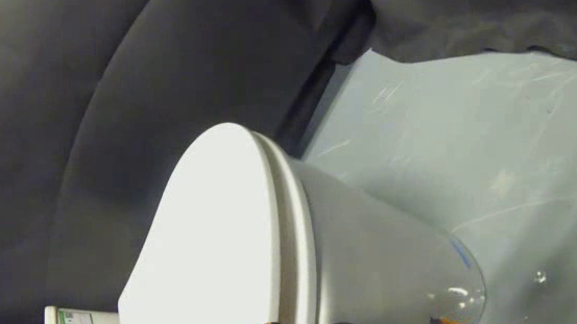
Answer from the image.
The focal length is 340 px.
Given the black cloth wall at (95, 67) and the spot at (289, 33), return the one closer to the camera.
black cloth wall at (95, 67)
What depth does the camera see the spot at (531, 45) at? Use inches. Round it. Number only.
17
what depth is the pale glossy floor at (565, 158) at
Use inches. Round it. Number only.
12
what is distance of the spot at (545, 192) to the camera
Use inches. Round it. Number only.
13
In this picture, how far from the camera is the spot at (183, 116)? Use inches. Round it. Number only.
28
